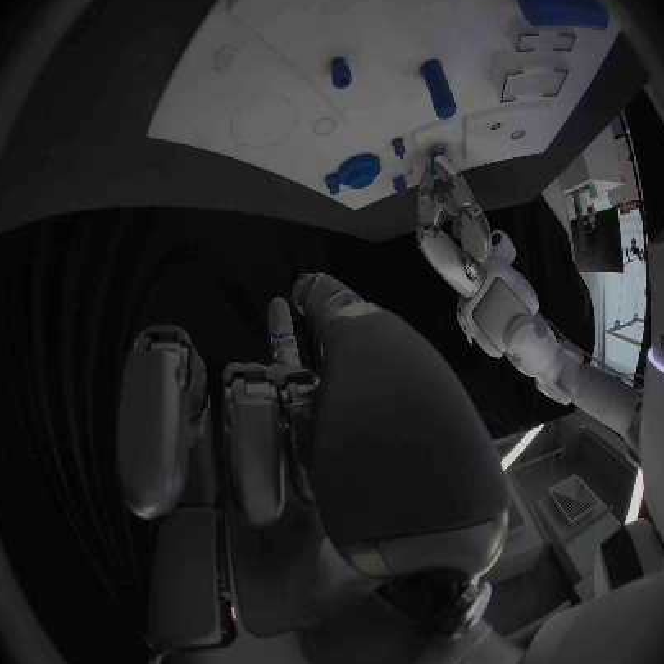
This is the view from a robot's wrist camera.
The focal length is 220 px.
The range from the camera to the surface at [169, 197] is 21.0 centimetres.
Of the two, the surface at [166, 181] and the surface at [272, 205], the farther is the surface at [272, 205].
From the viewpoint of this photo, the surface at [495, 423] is 100.8 centimetres away.
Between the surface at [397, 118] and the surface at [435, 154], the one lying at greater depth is the surface at [435, 154].
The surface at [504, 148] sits 22.8 centimetres from the camera.
